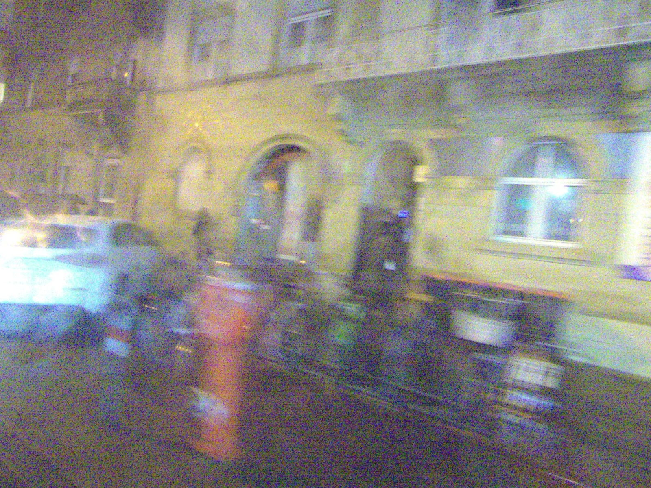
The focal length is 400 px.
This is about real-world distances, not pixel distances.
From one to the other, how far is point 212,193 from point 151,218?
2.72 m

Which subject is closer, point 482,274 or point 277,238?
point 482,274

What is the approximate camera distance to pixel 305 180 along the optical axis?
10.2 metres

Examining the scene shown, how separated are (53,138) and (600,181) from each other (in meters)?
18.9

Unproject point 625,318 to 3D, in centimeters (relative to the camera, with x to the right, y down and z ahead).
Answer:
(466, 111, 628)

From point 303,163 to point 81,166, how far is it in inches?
395

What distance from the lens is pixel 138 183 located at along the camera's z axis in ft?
43.1

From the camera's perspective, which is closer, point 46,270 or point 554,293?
point 46,270

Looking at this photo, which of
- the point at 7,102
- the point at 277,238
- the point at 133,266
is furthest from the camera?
the point at 7,102

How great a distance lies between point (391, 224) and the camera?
10.7 metres

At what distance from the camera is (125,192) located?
44.7 feet

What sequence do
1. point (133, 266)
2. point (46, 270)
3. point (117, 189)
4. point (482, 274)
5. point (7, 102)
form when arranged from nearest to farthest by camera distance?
point (46, 270), point (133, 266), point (482, 274), point (117, 189), point (7, 102)

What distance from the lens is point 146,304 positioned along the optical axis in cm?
718

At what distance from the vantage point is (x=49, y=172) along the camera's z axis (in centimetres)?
1652

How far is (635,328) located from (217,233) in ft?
27.0

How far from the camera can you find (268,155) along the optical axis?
10.6 meters

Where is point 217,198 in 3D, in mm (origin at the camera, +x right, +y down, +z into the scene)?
(-3012, -1211, 11207)

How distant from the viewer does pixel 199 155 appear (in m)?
12.1

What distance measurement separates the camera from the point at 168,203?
40.4 ft

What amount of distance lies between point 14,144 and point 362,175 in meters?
18.3

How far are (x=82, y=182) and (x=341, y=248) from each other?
1156 centimetres

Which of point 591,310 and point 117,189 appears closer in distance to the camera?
point 591,310

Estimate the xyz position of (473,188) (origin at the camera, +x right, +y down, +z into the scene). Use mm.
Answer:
(2767, -995, 7600)
